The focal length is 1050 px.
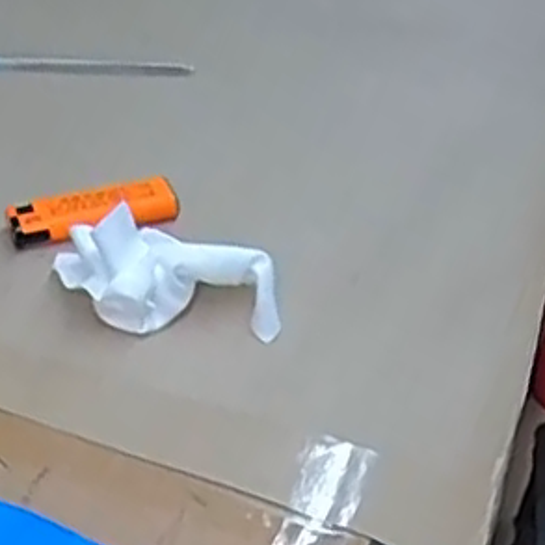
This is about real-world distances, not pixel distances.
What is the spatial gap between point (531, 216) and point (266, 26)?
0.19m

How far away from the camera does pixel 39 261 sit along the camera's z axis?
464 mm

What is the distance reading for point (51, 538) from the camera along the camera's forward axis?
357 mm

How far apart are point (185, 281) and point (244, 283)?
2.9 centimetres

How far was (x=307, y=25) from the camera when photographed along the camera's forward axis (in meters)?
0.63

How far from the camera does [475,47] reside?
0.65m

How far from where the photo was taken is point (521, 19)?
26.35 inches

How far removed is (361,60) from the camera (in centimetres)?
62.6

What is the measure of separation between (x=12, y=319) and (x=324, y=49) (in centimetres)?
27.6

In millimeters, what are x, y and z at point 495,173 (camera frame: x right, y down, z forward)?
(118, -52, 573)

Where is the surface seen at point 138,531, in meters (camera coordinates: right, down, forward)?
(-0.047, 0.090, 0.365)

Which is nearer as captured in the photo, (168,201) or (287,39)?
(168,201)

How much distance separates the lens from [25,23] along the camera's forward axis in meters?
0.64

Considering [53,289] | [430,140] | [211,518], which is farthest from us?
[430,140]

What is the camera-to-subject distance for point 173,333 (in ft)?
1.44

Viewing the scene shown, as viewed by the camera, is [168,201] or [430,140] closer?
[168,201]

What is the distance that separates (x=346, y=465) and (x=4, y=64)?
0.34 meters

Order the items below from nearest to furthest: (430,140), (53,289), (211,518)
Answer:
1. (211,518)
2. (53,289)
3. (430,140)

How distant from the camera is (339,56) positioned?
24.59 inches

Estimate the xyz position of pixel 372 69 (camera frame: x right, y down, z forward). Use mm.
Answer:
(58, -118, 624)

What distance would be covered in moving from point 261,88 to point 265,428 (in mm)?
259

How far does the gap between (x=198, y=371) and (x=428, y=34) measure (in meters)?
0.31
